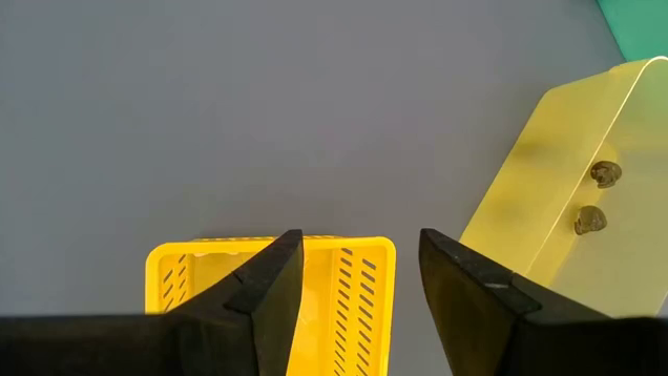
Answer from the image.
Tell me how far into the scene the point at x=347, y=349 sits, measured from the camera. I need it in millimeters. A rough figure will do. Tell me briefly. That's 210 millimetres.
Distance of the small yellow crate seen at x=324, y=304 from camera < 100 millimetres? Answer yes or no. no
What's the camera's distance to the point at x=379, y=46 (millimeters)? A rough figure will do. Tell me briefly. Its depth is about 213 millimetres.
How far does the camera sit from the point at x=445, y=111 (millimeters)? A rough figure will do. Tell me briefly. It's 234 millimetres away.
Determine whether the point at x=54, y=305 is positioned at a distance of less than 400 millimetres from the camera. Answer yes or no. yes
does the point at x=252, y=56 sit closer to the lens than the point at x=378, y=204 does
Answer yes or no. yes
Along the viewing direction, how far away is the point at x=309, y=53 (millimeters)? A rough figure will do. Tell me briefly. Close to 200 millimetres.
